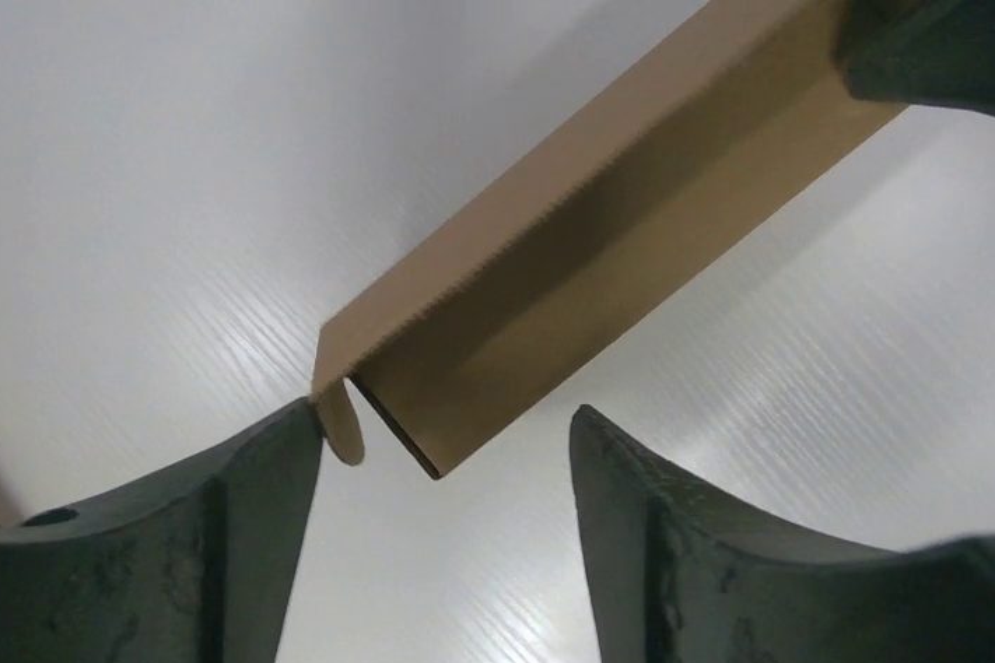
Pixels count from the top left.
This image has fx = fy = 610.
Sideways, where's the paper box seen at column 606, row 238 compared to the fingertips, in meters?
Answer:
About 0.042m to the right.
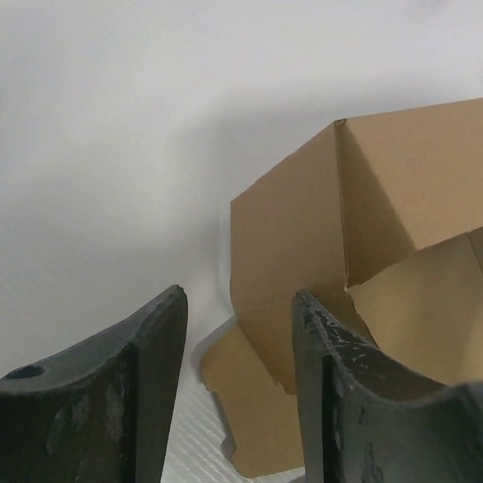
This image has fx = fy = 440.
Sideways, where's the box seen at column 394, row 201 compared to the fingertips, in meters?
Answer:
About 0.048m to the right.
